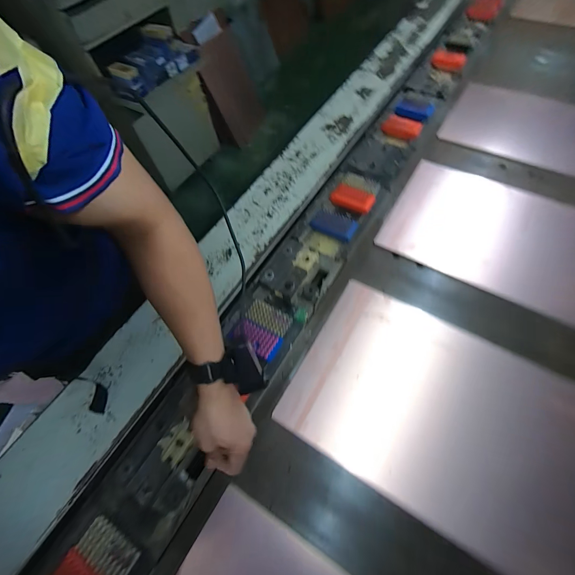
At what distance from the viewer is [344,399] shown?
1.807 feet

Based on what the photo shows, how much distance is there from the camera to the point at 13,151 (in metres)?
0.18

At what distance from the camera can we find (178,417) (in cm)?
57.2

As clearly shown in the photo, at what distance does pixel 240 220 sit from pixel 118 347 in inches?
15.66

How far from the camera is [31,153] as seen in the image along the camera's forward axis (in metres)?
0.19

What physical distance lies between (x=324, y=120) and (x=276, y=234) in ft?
1.52

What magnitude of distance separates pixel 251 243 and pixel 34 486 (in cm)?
59.6

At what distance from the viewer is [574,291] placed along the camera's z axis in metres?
0.62

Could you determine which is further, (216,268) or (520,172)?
(520,172)

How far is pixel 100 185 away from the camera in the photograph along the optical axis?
0.773ft

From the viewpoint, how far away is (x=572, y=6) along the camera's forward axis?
1363 mm

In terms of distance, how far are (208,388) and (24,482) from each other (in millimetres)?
426

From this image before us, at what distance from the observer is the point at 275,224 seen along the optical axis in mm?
712

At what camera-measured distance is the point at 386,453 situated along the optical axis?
50.1 centimetres

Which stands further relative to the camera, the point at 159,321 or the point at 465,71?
the point at 465,71

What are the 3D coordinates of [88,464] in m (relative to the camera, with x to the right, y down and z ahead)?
(-0.341, 0.306, 0.504)

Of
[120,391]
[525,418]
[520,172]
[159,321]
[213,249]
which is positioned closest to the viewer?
[525,418]

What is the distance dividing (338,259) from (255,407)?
40.5 centimetres

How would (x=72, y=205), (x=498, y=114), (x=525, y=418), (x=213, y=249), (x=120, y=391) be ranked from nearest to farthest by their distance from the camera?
(x=72, y=205) → (x=525, y=418) → (x=120, y=391) → (x=213, y=249) → (x=498, y=114)

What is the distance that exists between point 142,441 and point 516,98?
4.924 ft

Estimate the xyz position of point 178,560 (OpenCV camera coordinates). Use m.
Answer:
(-0.178, 0.448, 0.468)

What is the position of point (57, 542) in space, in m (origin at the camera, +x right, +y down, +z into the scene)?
(-0.390, 0.434, 0.496)

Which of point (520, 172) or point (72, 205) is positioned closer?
point (72, 205)
